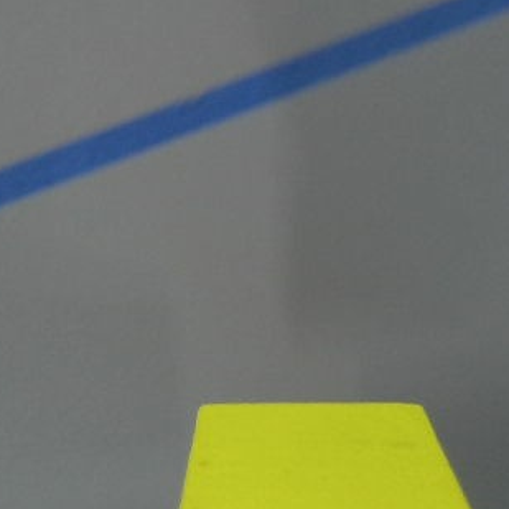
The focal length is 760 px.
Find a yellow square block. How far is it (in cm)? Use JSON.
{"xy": [292, 483], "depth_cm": 14.3}
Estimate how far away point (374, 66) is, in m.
0.24
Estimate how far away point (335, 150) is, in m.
0.24
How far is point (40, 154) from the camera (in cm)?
22.5
